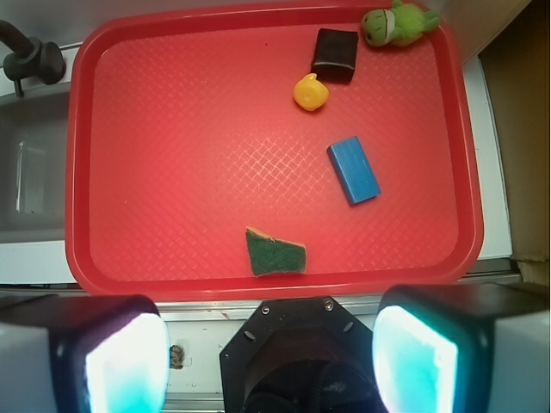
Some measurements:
please estimate depth for the red tray at x=172, y=156
Say it as you would aloud.
Answer:
Thirty centimetres.
What's the depth of the sponge at x=275, y=255 in this frame? Say it as you would aloud.
Answer:
Twenty-six centimetres.
Give me the depth of the blue block at x=352, y=170. Say it as you would aloud.
Answer:
Twenty-seven centimetres.
Give the depth of the grey faucet at x=27, y=56 relative to the camera. Say it as you would aloud.
Answer:
Twenty-nine centimetres.
Tell me how far into the scene the yellow duck at x=310, y=93 sits, measured from the camera. Say it as you would aloud.
Answer:
Twenty-eight centimetres.
Tell me how far into the scene the black block at x=334, y=56 sits, measured from the camera. Say it as you would aloud.
Answer:
Twenty-eight centimetres.
What is the depth value of the green plush toy at x=399, y=24? Say it as you would aloud.
Answer:
Twenty-seven centimetres.
